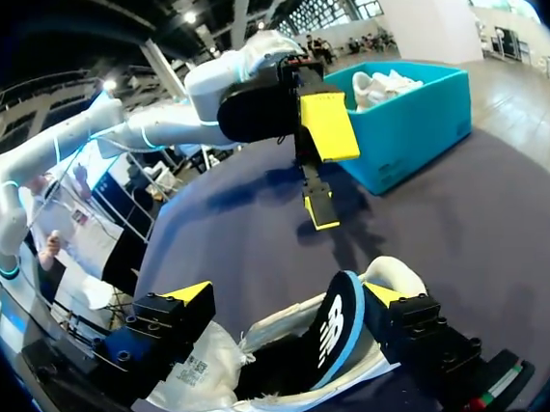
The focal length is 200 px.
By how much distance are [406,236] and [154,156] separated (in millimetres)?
4992

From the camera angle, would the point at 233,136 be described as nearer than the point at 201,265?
Yes

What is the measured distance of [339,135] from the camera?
3.96 inches

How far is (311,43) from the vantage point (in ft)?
16.026

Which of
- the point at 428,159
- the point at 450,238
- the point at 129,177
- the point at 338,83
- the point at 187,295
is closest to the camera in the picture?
the point at 187,295

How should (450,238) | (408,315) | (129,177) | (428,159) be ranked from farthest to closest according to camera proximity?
1. (129,177)
2. (428,159)
3. (450,238)
4. (408,315)

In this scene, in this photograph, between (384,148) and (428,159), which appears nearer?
(384,148)

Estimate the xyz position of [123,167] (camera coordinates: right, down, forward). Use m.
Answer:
(-2.806, -0.726, 2.925)

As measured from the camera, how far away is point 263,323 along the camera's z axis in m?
0.126

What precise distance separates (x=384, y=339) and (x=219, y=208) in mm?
493

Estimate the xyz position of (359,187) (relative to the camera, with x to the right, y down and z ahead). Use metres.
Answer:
(0.142, -0.032, 0.322)

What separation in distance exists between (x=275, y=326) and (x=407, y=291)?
95 millimetres

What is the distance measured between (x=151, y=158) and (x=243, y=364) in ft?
16.095

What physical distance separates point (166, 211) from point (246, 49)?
2.291 ft

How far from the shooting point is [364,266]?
224 mm

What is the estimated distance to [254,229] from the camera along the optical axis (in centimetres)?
38.5

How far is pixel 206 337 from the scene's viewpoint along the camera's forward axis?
11.3cm

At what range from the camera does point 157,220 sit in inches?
29.47

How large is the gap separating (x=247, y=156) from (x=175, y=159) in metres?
4.608

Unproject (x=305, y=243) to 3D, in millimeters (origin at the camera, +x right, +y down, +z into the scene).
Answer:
(45, 57, 299)

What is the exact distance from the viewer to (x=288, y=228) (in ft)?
1.119

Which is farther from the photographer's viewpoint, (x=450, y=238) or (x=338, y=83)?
(x=338, y=83)

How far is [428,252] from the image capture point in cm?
18.7
